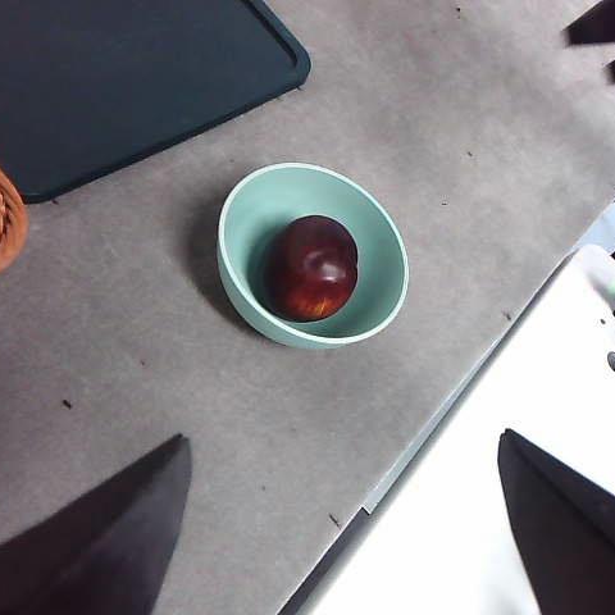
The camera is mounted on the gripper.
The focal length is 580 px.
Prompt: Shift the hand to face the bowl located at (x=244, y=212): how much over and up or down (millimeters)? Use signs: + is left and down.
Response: +65, -1

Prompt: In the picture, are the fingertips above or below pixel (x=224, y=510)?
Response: above

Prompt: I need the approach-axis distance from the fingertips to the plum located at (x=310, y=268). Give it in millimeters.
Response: 221

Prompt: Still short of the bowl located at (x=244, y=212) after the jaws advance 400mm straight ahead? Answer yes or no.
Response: no

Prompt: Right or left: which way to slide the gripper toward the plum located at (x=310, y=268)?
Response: left

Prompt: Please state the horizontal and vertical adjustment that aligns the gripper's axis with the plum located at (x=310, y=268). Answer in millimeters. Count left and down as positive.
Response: +22, +26

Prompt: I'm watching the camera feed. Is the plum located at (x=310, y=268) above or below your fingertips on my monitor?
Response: above

